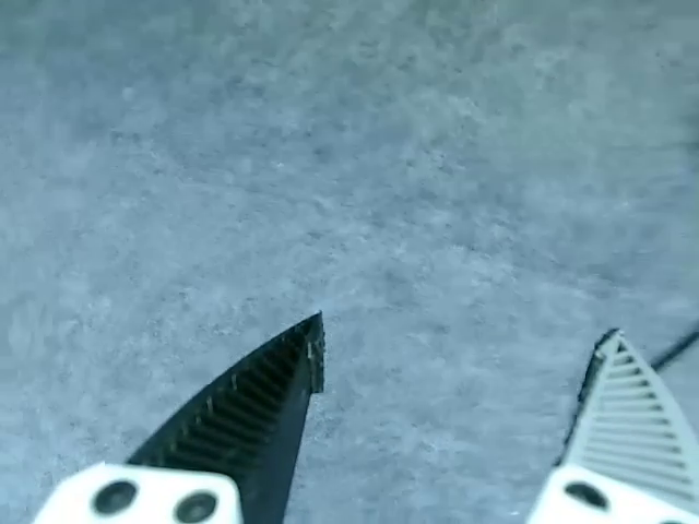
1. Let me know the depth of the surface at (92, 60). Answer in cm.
21.3cm
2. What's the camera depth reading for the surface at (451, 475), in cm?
21.4cm
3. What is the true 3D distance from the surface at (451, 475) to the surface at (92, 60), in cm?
23.7cm
